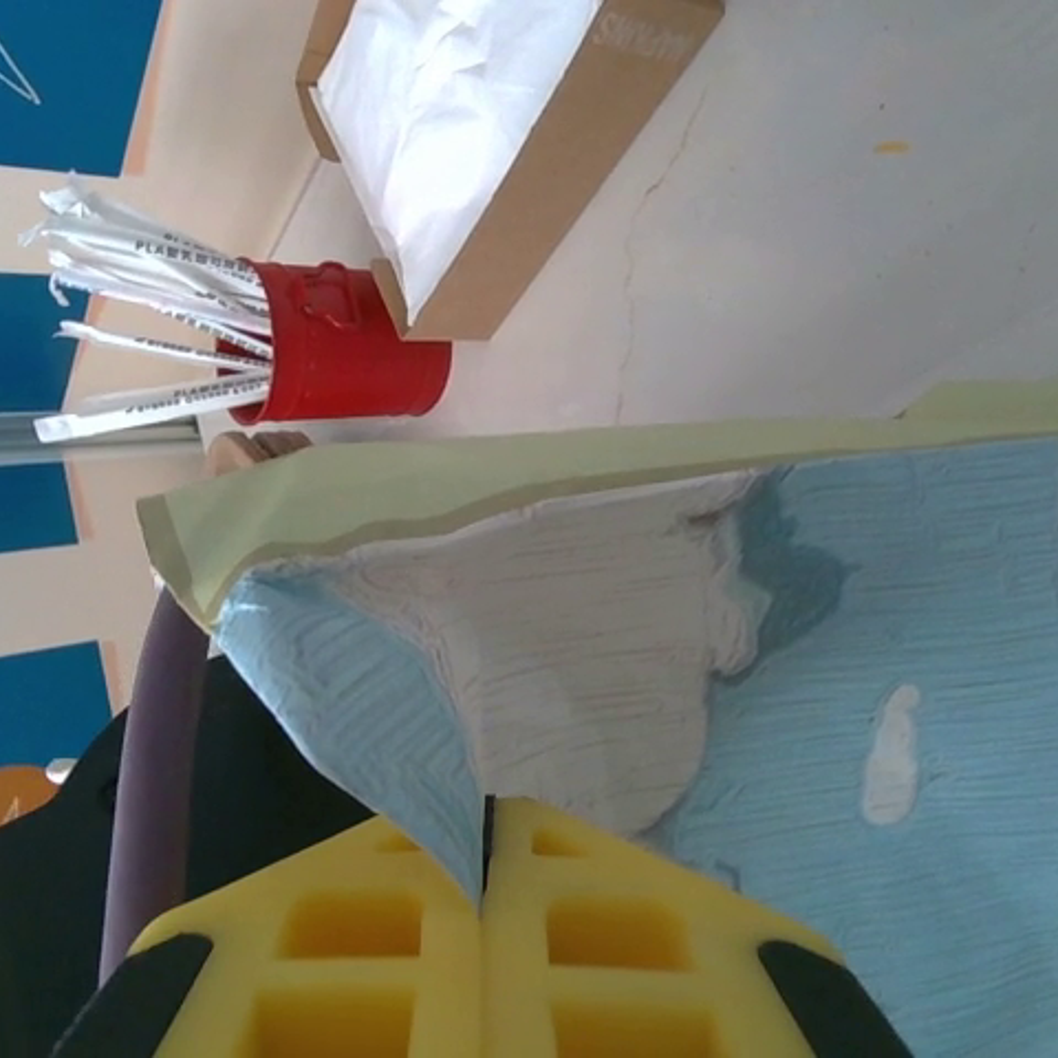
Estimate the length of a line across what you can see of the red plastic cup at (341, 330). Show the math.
Actual span ≈ 8.7 cm
Endpoints: (341, 265), (341, 417)
Span in the image = 417 - 265 = 152 px
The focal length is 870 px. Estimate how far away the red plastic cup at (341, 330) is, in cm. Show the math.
Distance from the camera = focal length × actual span / span in the image = 870 × 8.7 / 152 = 49.8 cm
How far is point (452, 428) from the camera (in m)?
0.536
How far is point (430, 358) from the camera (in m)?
0.521
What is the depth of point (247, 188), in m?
0.690
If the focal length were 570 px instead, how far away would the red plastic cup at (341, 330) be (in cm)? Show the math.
Distance from the camera = focal length × actual span / span in the image = 570 × 8.7 / 152 = 32.6 cm
